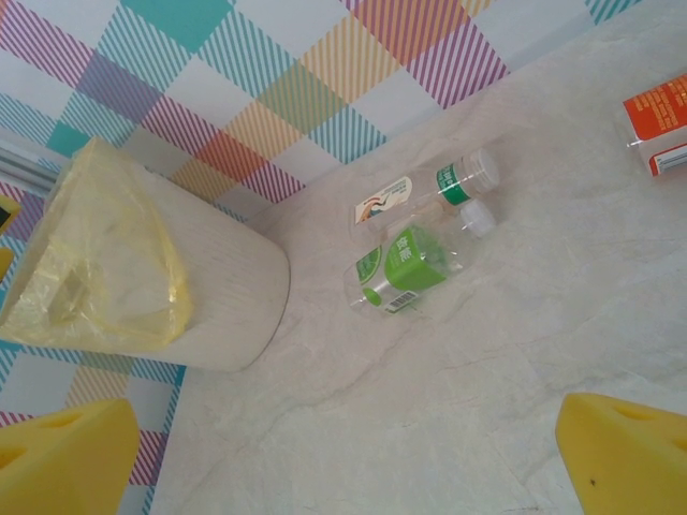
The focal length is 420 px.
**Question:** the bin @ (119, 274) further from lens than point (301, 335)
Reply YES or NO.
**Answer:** NO.

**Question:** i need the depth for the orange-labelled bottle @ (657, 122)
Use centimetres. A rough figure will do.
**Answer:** Roughly 27 centimetres from the viewpoint.

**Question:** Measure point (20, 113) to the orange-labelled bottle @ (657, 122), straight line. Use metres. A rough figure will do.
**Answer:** They're about 0.77 metres apart.

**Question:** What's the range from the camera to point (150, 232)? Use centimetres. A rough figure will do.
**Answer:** Around 47 centimetres.

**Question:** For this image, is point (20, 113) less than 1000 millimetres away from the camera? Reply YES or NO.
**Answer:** YES.

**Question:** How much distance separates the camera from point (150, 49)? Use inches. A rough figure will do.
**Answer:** The camera is 20 inches from point (150, 49).

